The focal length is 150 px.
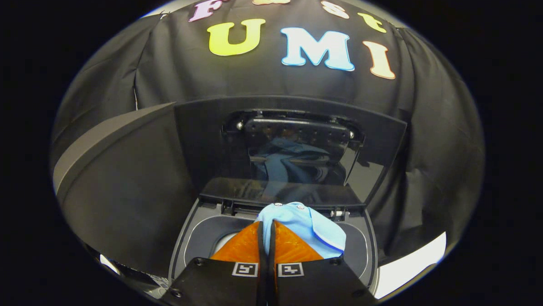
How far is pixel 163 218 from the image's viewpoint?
21.2 cm

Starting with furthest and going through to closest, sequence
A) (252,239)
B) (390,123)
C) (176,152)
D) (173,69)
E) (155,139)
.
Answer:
(173,69), (176,152), (155,139), (390,123), (252,239)

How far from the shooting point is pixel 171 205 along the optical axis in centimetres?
24.3

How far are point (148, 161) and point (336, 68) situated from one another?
804 mm

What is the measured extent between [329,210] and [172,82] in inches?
37.41

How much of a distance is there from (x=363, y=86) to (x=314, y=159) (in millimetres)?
675

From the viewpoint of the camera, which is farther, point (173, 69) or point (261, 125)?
point (173, 69)

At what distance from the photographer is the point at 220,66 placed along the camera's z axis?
610 millimetres

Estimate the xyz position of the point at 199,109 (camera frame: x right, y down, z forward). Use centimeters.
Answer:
(-10.7, -7.7, 19.8)

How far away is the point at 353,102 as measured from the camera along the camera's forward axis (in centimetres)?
63.5

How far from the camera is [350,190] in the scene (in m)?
0.24

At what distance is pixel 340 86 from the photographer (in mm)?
605

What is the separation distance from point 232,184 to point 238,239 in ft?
0.62

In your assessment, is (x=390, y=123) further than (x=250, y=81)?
No

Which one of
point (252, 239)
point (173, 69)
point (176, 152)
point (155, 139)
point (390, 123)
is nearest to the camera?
point (252, 239)

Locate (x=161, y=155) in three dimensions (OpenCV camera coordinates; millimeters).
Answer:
(-203, 0, 223)

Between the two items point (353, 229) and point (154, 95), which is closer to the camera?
point (353, 229)

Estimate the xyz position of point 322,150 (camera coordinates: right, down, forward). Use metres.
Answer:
(0.073, -0.006, 0.208)

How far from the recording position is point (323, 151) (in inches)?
8.24

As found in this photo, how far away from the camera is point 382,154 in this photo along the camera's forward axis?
0.19 m

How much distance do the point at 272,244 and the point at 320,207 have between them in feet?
0.68

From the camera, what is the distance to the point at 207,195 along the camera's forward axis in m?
0.29

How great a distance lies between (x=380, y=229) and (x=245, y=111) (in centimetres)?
113.5
